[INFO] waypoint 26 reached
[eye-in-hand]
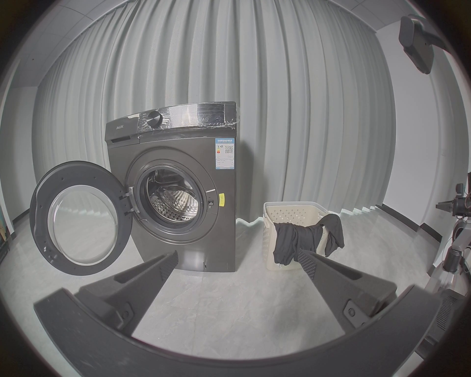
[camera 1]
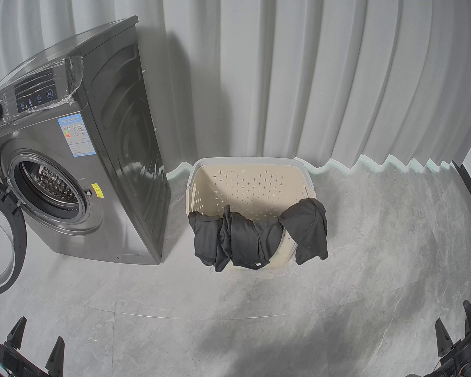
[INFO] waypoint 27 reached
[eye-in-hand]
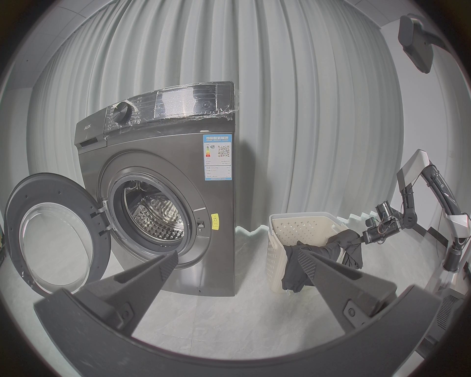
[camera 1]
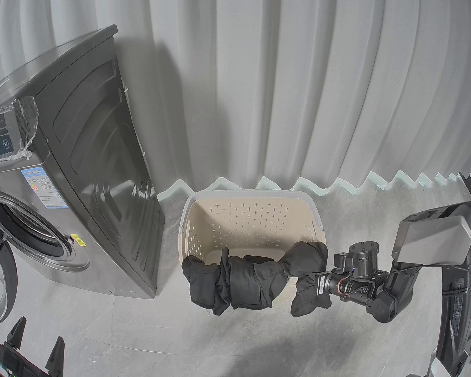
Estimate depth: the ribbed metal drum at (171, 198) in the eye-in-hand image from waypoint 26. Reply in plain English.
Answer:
The ribbed metal drum at (171, 198) in the eye-in-hand image from waypoint 26 has a depth from the camera of 81.4 cm.
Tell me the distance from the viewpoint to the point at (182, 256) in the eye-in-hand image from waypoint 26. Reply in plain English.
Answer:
The range from the camera to the point at (182, 256) in the eye-in-hand image from waypoint 26 is 60.8 cm.
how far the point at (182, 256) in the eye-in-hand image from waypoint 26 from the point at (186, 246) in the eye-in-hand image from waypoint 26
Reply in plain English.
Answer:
Straight-line distance, the point at (182, 256) in the eye-in-hand image from waypoint 26 to the point at (186, 246) in the eye-in-hand image from waypoint 26: 8.7 cm.
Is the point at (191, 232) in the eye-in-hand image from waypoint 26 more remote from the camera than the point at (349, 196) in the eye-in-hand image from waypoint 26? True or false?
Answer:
false
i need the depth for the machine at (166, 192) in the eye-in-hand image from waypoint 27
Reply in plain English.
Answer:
Judging by eye, the machine at (166, 192) in the eye-in-hand image from waypoint 27 is 32.6 cm from the camera.
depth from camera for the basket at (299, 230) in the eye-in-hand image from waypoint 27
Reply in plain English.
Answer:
Looking through the camera, the basket at (299, 230) in the eye-in-hand image from waypoint 27 is about 66.7 cm away.
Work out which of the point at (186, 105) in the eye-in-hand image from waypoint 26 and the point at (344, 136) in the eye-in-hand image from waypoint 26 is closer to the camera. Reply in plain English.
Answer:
Looking at the point at (186, 105) in the eye-in-hand image from waypoint 26 and the point at (344, 136) in the eye-in-hand image from waypoint 26, what sits nearer the lens is the point at (186, 105) in the eye-in-hand image from waypoint 26.
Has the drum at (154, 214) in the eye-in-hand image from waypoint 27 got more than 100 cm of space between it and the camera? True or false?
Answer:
false
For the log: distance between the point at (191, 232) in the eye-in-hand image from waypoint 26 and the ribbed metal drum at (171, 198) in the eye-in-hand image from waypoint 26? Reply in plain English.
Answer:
The distance from the point at (191, 232) in the eye-in-hand image from waypoint 26 to the ribbed metal drum at (171, 198) in the eye-in-hand image from waypoint 26 is 36.8 cm.
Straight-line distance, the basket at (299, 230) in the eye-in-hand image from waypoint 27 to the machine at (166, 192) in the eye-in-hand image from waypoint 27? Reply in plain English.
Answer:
The Euclidean distance from the basket at (299, 230) in the eye-in-hand image from waypoint 27 to the machine at (166, 192) in the eye-in-hand image from waypoint 27 measures 69.8 cm.
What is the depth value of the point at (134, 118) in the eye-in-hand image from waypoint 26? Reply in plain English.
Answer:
The camera sees the point at (134, 118) in the eye-in-hand image from waypoint 26 at a depth of 38.6 cm.
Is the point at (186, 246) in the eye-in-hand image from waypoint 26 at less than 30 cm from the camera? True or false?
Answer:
false
